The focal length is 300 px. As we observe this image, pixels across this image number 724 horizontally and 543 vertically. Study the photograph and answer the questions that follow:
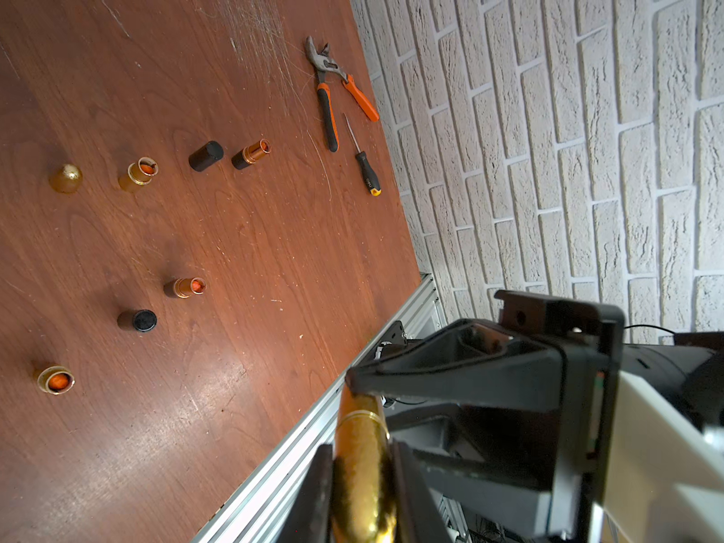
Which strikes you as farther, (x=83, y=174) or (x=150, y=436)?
(x=150, y=436)

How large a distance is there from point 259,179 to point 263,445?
1.152 ft

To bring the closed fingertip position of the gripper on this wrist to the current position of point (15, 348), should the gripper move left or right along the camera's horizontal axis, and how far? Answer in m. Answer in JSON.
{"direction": "left", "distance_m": 0.289}

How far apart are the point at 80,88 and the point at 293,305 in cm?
32.5

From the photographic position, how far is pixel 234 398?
15.46 inches

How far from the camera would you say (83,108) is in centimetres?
30.2

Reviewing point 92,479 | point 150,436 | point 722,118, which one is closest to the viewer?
point 92,479

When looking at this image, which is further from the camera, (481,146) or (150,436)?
(481,146)

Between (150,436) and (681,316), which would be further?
(681,316)

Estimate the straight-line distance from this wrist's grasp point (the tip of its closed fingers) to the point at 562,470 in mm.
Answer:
87

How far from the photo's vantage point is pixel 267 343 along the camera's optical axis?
17.14 inches

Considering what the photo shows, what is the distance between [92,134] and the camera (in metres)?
0.306

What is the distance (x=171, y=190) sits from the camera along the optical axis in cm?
35.6

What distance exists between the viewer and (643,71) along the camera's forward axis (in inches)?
18.90

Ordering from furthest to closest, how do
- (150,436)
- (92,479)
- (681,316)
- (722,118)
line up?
(681,316), (722,118), (150,436), (92,479)

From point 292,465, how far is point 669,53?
806 mm

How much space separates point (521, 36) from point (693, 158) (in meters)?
0.337

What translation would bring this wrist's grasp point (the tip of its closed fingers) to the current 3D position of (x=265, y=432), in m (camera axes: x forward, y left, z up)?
(0.329, 0.136, -0.159)

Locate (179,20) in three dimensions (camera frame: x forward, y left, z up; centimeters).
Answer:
(37.9, 22.1, 28.5)

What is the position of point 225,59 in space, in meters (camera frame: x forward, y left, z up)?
(0.419, 0.184, 0.267)

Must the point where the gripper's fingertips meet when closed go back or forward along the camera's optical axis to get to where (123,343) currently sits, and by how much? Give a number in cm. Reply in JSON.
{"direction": "forward", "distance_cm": 21.6}

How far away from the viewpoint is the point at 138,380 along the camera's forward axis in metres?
0.317

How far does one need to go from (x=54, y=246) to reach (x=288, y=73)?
39.1 cm

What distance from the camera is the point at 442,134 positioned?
0.691 metres

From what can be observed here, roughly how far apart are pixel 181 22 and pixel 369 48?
450mm

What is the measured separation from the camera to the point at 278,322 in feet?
1.481

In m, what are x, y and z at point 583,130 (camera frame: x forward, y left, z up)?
(0.548, -0.397, 0.237)
